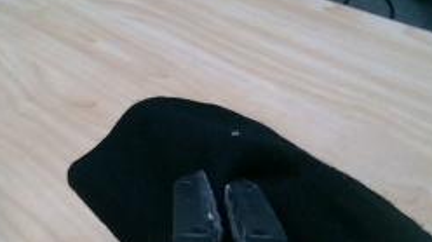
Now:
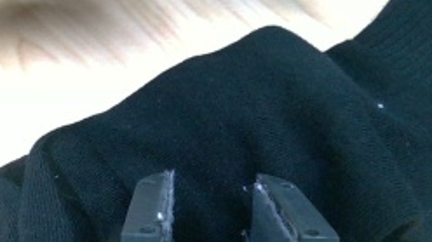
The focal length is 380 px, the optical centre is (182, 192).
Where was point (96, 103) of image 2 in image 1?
out of view
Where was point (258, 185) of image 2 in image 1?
on the gripper
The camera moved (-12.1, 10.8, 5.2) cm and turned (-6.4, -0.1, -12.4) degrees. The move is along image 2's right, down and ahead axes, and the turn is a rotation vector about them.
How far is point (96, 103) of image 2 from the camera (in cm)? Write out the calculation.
Match in image 1: out of view, so can't triangulate
Depth ≈ 14.0 cm
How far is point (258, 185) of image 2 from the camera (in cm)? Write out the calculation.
Match in image 1: it moves with the camera, so can't triangulate
Depth ≈ 9.6 cm
